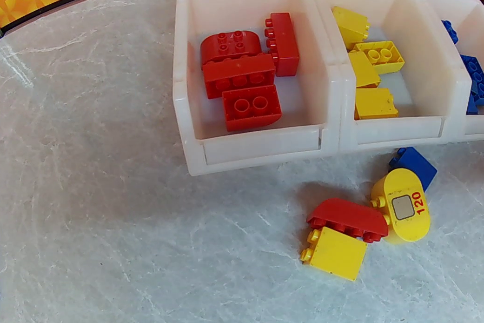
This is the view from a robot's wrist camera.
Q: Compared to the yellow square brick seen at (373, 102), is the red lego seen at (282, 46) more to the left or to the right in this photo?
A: Left
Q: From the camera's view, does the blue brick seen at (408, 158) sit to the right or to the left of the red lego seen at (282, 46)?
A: Right
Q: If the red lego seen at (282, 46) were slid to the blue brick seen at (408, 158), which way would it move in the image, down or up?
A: Down
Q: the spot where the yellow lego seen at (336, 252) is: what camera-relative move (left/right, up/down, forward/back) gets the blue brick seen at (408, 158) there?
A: 7.7 centimeters left; 7.6 centimeters down; 4.3 centimeters back
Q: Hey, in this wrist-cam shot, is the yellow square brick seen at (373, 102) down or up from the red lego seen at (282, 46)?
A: Down
